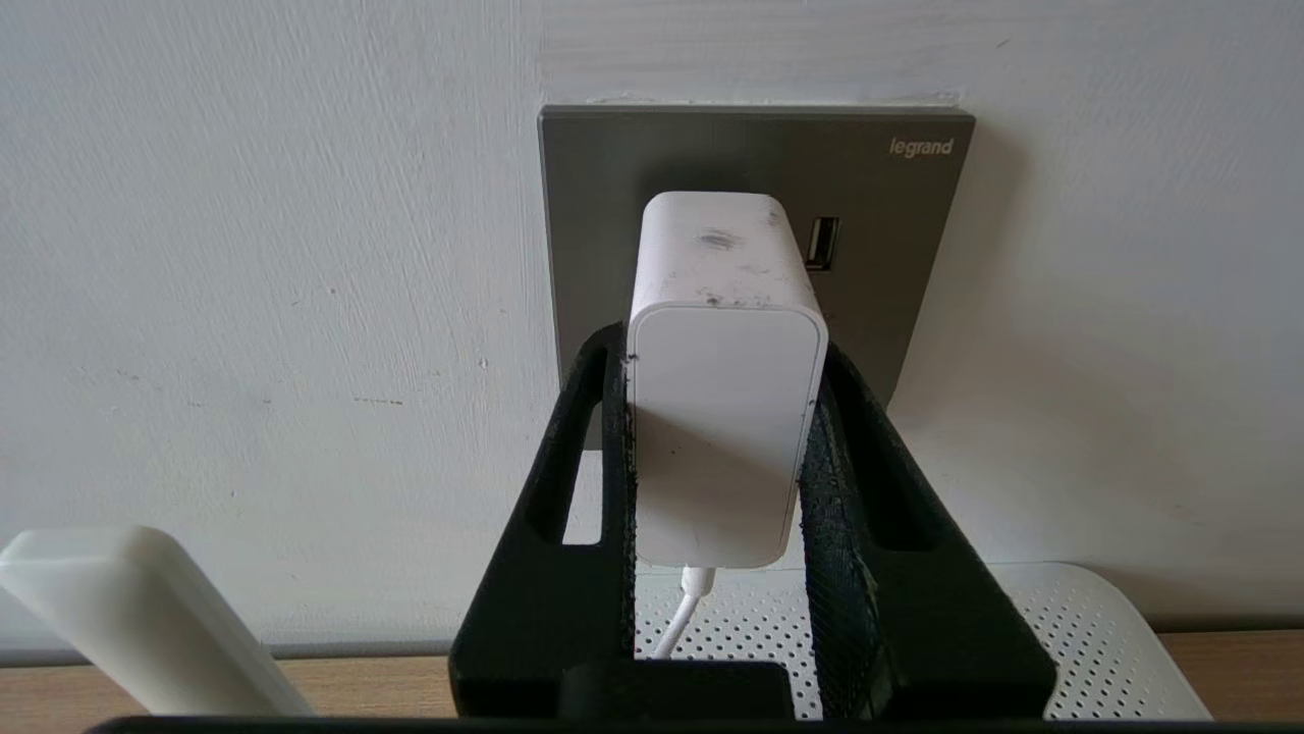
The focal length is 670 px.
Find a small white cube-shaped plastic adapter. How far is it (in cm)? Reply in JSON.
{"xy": [724, 407], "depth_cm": 10.3}
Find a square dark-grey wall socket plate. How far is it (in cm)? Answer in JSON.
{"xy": [897, 246], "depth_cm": 14.4}
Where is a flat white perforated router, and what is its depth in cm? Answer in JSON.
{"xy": [1069, 632], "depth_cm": 20.1}
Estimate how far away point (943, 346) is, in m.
0.171
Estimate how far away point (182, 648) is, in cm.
6.7
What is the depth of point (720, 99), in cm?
13.3
